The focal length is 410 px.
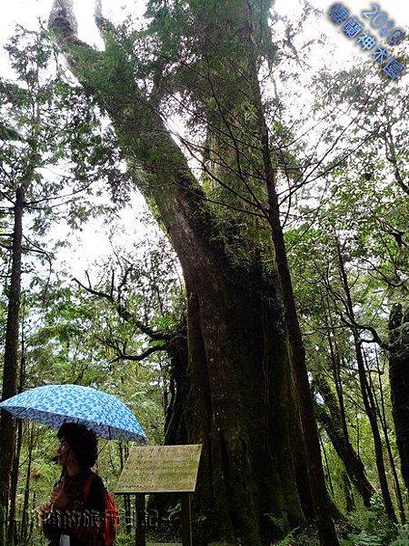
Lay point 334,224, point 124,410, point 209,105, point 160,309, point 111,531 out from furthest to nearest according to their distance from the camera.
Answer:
point 160,309 → point 334,224 → point 209,105 → point 124,410 → point 111,531

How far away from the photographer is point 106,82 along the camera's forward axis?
5.42 meters

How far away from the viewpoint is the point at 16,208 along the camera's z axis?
25.4 ft

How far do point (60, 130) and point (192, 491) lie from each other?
6274 mm

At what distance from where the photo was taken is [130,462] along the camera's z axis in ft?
16.3

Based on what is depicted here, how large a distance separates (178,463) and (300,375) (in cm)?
177

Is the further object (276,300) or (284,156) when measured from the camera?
(276,300)

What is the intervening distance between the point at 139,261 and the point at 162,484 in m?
7.25

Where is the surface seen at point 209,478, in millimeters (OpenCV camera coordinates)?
(75, 3076, 6195)

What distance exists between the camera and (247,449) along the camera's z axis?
20.5 feet

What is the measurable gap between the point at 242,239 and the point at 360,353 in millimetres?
2991

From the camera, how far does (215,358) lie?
22.8ft

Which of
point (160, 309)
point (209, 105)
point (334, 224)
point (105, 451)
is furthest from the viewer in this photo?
point (105, 451)

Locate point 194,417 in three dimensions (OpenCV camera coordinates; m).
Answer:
(-0.18, 2.49, 7.14)

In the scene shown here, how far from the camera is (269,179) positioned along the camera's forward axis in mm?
4918

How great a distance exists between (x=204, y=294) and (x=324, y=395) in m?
5.62

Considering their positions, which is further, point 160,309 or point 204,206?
point 160,309

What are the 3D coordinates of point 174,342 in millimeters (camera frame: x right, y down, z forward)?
(-643, 1469, 8719)

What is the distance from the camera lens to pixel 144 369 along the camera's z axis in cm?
1596

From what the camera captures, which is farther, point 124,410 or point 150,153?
point 150,153

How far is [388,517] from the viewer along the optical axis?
6578 mm

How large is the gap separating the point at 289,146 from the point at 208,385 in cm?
408

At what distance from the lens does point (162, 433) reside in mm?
13664
